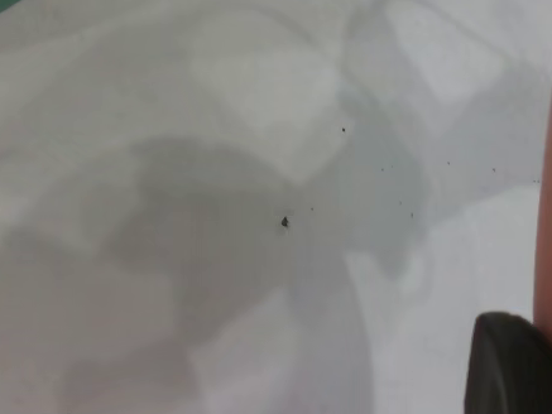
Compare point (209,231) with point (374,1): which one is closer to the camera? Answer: point (209,231)
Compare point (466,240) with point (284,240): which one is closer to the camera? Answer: point (284,240)
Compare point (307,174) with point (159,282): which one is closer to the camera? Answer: point (159,282)
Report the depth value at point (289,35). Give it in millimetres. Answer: 387
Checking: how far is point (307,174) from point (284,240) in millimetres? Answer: 38
